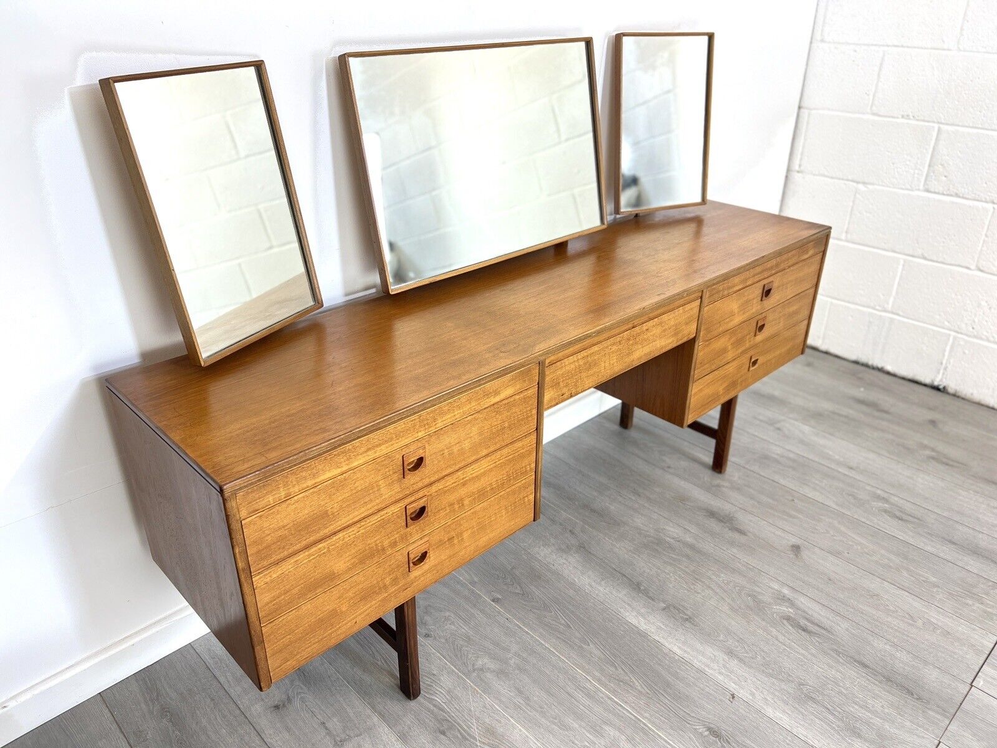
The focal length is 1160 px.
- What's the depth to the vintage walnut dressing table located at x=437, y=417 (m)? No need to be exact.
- 2.11m
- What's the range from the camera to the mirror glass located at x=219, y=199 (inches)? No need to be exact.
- 85in
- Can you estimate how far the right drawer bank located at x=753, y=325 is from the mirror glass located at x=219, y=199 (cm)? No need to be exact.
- 138cm
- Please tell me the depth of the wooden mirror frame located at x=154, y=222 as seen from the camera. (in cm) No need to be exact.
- 207cm
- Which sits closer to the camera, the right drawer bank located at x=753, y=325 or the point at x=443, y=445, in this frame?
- the point at x=443, y=445
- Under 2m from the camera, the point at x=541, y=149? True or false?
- false
